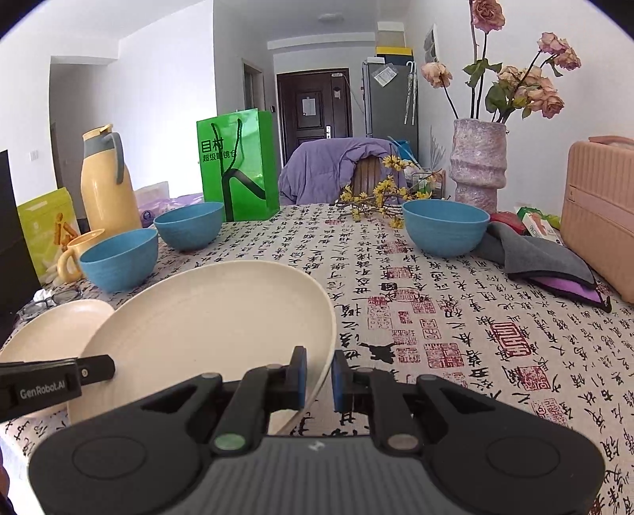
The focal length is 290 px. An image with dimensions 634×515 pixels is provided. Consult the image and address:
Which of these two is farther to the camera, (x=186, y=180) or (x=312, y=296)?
(x=186, y=180)

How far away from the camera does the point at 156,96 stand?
2321mm

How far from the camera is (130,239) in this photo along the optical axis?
1.515ft

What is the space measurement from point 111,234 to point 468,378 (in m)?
0.747

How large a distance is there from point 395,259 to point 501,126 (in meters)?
0.403

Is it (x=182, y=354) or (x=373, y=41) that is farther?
(x=373, y=41)

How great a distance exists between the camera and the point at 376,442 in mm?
57

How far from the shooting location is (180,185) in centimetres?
280.5

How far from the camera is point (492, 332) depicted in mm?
271

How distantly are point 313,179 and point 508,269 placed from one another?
1038 millimetres

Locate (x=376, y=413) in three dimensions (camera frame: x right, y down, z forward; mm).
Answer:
(15, 32, 68)

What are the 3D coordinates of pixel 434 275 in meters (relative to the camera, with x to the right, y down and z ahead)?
(0.164, -0.015, 0.391)

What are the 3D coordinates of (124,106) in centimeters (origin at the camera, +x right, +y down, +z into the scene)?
(-223.7, -207.5, 237.6)

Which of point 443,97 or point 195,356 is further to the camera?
point 443,97

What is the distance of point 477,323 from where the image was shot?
0.289 meters

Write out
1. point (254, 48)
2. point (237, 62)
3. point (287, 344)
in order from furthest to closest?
point (254, 48) → point (237, 62) → point (287, 344)

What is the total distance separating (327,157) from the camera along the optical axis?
1.234 meters

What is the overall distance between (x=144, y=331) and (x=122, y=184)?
56.4cm

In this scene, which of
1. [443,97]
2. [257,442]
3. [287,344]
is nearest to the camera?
[257,442]

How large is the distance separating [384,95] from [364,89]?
21.9 centimetres

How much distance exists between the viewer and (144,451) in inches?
1.81

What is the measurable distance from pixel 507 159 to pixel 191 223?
1.216 m

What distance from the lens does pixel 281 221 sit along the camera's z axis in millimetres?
661
